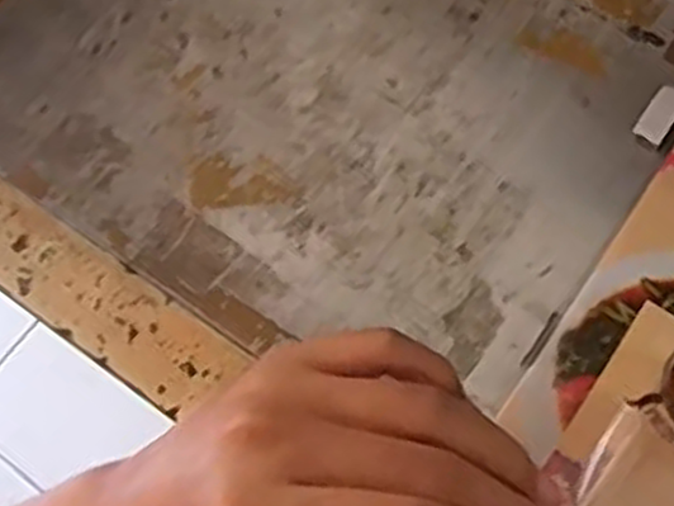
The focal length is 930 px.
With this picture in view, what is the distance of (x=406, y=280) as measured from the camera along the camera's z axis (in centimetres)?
35.6

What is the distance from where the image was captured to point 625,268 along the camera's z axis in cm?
34.3

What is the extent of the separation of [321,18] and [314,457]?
215 mm

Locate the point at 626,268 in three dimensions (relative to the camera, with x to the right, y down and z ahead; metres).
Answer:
(0.109, 0.006, 0.343)

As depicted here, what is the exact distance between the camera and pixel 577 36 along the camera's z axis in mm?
386

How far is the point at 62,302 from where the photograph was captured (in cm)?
37.7

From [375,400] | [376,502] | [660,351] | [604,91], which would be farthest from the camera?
[604,91]

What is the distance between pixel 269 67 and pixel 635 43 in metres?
0.156

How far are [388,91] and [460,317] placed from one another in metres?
0.102

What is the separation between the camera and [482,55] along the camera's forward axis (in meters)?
0.388

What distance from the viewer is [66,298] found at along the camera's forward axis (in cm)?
37.7

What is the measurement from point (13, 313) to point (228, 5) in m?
1.058

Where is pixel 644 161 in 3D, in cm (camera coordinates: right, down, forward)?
(12.2, -3.6, 36.0)

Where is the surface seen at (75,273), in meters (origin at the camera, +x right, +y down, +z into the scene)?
(-0.103, 0.008, 0.380)

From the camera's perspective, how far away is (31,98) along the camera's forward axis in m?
0.406

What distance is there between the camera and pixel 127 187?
38.6 centimetres

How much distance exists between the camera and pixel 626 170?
360 mm

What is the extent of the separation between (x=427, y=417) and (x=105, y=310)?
0.521ft

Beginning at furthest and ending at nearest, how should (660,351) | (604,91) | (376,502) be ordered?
(604,91) > (660,351) > (376,502)

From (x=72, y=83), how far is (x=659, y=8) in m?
0.253

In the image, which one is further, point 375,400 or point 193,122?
point 193,122

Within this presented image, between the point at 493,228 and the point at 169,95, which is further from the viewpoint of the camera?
the point at 169,95

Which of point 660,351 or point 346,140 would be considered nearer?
point 660,351
